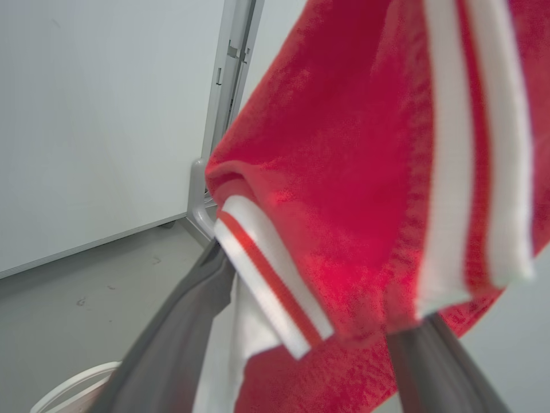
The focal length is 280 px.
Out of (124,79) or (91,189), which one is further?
(91,189)

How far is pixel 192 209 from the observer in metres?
0.787

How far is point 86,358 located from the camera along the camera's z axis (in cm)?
53.7

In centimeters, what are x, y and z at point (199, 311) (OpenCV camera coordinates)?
(-2.0, 2.8, 7.5)

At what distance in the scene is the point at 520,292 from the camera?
1.486 ft

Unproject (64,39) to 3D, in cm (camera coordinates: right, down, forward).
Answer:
(-30.3, -24.0, 39.9)

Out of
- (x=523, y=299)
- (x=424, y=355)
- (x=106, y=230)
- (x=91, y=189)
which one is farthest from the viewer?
(x=106, y=230)

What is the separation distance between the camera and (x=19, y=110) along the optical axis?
0.412m

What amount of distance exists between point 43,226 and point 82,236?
0.268 ft

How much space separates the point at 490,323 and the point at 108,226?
813 millimetres

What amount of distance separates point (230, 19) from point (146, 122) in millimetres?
266

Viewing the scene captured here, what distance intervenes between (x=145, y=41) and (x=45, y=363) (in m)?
0.605

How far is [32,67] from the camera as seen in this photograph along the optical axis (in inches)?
15.46

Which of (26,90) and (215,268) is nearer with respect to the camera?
(215,268)

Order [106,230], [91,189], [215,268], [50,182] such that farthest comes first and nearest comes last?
[106,230]
[91,189]
[50,182]
[215,268]

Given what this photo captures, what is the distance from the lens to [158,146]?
0.619 metres

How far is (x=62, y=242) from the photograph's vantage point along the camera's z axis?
0.589m

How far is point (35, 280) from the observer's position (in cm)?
62.7

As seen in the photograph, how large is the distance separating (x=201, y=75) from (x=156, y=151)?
0.620ft

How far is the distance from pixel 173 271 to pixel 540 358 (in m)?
0.800

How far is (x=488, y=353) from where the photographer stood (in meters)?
0.510

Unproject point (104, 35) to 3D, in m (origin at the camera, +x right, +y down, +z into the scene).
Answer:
(-0.263, -0.264, 0.431)
